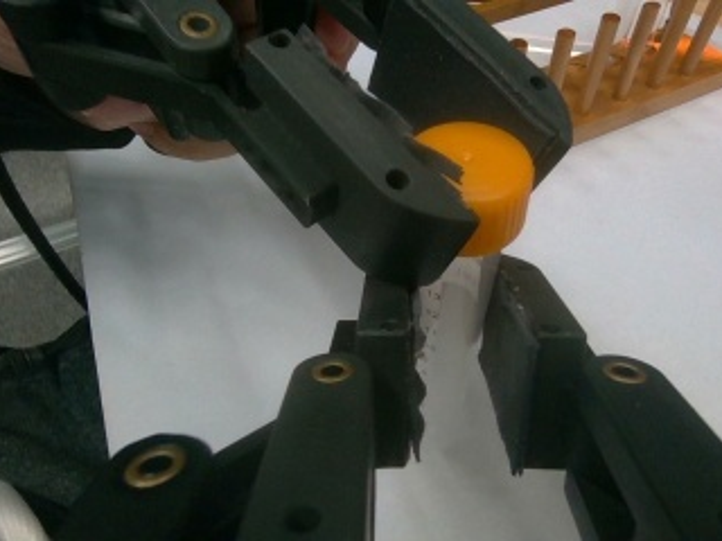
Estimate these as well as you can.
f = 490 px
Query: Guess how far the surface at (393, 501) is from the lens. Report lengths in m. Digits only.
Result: 0.180
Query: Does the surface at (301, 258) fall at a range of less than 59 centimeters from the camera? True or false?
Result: true
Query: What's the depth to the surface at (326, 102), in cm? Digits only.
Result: 9.7
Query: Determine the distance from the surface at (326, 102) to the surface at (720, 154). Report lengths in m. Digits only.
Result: 0.293
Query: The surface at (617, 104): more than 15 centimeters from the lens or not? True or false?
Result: true
